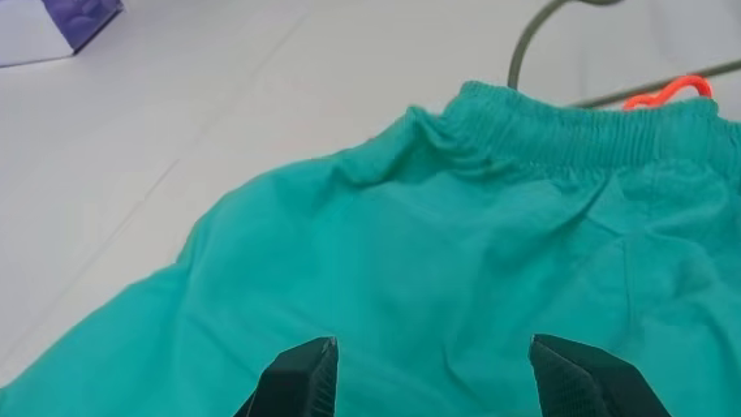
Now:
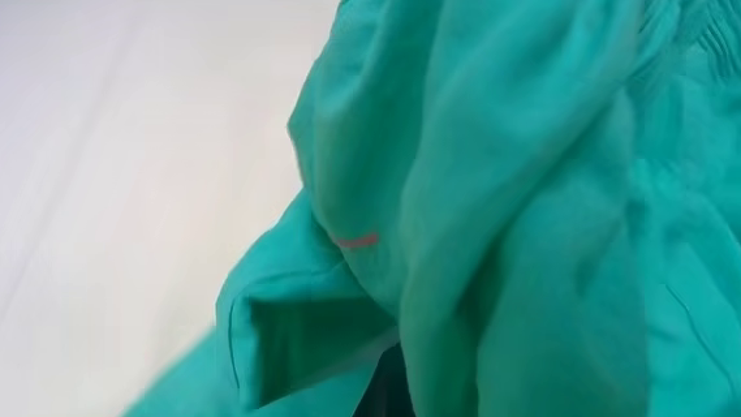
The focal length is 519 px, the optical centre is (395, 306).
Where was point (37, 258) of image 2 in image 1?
[89, 232]
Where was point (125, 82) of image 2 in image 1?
[215, 107]
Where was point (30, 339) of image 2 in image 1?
[56, 296]
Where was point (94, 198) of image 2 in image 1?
[154, 193]
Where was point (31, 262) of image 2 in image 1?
[84, 234]
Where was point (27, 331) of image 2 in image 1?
[57, 289]
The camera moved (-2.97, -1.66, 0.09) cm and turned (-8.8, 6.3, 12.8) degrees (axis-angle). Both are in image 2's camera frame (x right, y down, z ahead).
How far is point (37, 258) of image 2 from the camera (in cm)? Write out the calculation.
Match in image 1: (89, 232)
Lens distortion: small
With the camera's turn undone = (89, 232) rotated by (8.8, -6.3, -12.8) degrees = (-22, 225)
Parallax in x = -22 − 37 = -59 px
Pixels from centre = -22 − 395 = -417 px
Depth = (focal length × move right − pixels from centre × move ahead) / parallax = (519 × (-2.97) − (-417) × 0.09) / (-59) = (-1541.43 − (-37.53)) / (-59) = -1503.9 / (-59) = 25.5 cm
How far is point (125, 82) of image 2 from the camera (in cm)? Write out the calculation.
Match in image 1: (215, 107)
Lens distortion: small
With the camera's turn undone = (215, 107) rotated by (8.8, -6.3, -12.8) degrees = (78, 55)
Parallax in x = 78 − 125 = -47 px
Pixels from centre = 78 − 395 = -317 px
Depth = (focal length × move right − pixels from centre × move ahead) / parallax = (519 × (-2.97) − (-317) × 0.09) / (-47) = (-1541.43 − (-28.53)) / (-47) = -1512.9 / (-47) = 32.2 cm
